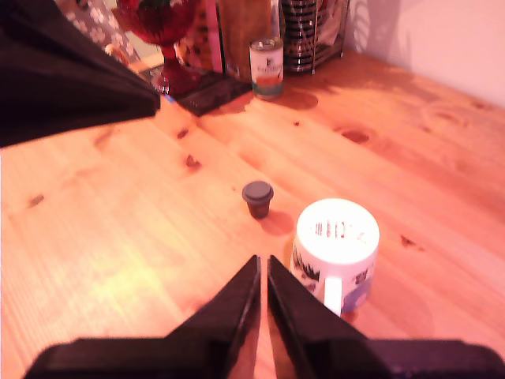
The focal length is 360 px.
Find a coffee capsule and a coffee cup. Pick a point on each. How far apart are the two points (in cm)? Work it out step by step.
Coffee capsule: at (257, 197), depth ≈ 39.7 cm
Coffee cup: at (337, 238), depth ≈ 29.3 cm
Gap across the image ≈ 7.2 cm
Depth gap = 39.7 − 29.3 = 10.4 cm
Total distance = √(gap across the image² + depth gap²) = √(7.2² + 10.4²) = 12.6 cm
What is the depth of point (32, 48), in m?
0.15
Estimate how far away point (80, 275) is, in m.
0.39
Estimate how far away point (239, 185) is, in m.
0.47
